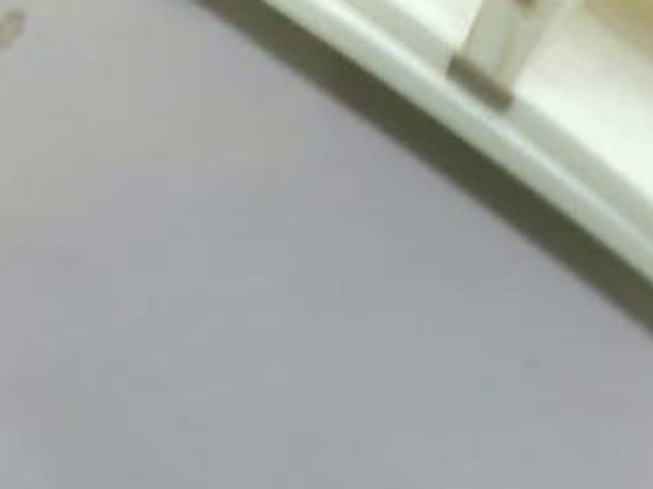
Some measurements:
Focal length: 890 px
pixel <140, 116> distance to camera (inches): 11.8
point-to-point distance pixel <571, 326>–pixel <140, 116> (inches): 6.4
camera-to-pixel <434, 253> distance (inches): 11.6
